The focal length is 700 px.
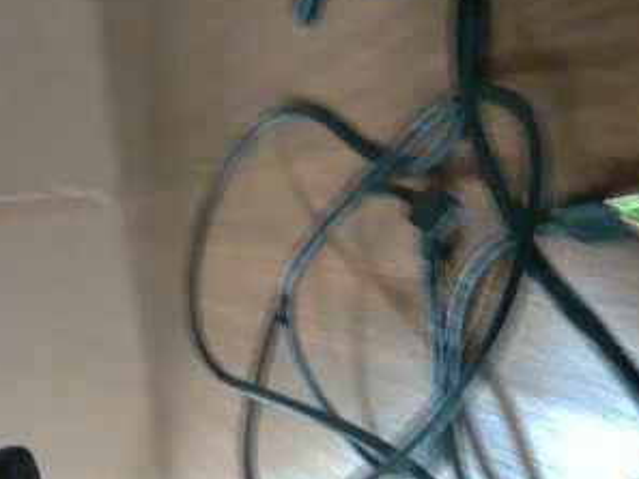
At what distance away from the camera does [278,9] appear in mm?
363

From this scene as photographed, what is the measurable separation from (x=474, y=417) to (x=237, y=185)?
25.3cm

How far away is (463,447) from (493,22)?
0.511 ft

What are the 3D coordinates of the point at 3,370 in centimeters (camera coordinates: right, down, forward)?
(-34.0, 14.2, 79.5)

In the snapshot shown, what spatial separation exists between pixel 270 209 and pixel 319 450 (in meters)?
0.140

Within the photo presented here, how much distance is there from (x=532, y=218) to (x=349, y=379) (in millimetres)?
167

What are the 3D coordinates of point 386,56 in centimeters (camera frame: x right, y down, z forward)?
(2.7, -7.2, 27.4)

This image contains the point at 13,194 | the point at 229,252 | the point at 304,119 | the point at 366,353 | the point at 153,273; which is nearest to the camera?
the point at 366,353

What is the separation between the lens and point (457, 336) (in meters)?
0.255

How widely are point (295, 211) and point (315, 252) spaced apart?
0.029 m

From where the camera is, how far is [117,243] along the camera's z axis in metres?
0.838

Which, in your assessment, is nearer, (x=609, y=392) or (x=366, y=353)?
(x=609, y=392)

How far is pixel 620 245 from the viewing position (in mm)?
180

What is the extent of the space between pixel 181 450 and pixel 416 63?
1.925 feet

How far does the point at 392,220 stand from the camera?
0.940 ft

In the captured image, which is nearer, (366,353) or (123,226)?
(366,353)

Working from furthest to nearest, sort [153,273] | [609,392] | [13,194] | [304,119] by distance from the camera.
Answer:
[13,194] → [153,273] → [304,119] → [609,392]

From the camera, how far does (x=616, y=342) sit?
18.2 cm

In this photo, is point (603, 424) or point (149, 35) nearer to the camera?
point (603, 424)

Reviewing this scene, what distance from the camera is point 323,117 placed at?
0.330 meters

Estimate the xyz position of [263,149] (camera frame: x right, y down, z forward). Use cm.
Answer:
(-3.1, -5.2, 40.9)

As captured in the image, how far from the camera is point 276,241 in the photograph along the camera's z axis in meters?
0.411

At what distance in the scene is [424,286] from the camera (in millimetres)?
268
